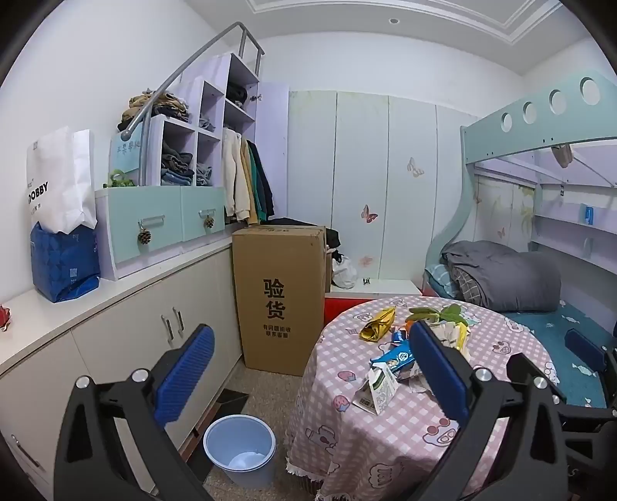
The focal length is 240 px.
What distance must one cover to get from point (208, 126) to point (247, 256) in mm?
750

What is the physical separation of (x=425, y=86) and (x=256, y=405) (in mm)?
2452

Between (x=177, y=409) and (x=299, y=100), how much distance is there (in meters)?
1.932

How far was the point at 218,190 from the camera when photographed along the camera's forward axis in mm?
1125

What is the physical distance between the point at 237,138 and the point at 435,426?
57.83 inches

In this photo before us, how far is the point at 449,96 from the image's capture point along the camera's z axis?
134.7 centimetres

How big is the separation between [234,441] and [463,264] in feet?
5.076

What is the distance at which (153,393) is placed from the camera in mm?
57

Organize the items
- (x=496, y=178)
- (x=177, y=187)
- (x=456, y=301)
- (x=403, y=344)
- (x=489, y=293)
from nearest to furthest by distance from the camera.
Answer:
(x=403, y=344), (x=456, y=301), (x=177, y=187), (x=489, y=293), (x=496, y=178)

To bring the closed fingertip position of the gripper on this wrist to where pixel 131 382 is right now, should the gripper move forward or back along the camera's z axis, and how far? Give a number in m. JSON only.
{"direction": "back", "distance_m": 0.074}

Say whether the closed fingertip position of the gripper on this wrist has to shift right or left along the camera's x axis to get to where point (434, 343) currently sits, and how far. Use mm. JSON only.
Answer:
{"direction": "right", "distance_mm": 52}

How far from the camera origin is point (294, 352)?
4.008 feet

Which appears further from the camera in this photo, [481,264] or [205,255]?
[481,264]

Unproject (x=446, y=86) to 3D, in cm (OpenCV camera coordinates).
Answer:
(112.1, -141.0, 132.7)

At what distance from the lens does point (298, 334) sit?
119.1cm

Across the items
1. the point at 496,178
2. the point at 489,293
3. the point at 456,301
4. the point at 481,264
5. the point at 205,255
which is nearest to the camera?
the point at 456,301

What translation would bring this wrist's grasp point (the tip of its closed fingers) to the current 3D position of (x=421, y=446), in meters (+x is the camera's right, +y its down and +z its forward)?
(0.142, 0.205, 0.075)

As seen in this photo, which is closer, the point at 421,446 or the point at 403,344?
the point at 421,446

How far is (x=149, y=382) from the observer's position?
0.196ft

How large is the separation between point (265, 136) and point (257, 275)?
1058mm

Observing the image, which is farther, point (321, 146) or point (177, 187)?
point (321, 146)

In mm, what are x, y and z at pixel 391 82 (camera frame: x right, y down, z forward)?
(636, -1372, 1401)

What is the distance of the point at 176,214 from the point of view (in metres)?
0.835

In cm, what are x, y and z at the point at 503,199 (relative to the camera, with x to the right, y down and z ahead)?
(160.5, -48.3, 145.3)

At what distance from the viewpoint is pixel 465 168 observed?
145.1cm

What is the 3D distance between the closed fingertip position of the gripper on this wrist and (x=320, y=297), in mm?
1018

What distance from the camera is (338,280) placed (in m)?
1.589
